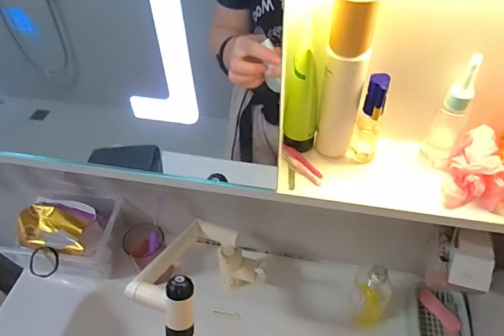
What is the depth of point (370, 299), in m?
0.619
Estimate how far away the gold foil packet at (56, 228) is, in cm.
68.4
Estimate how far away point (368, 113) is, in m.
0.408
